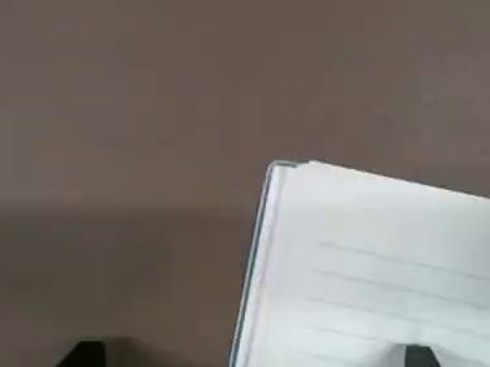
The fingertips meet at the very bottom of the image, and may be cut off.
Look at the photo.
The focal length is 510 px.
Query: Looking at this photo, what's the depth of the notebook at <451, 310>, in cm? Digits only.
Result: 14.2
Query: Across and up/down, how far is the notebook at <451, 310> from where the TCP is pointing, in cm? Digits only. Positive means right and up.
Result: (5.6, 1.8)
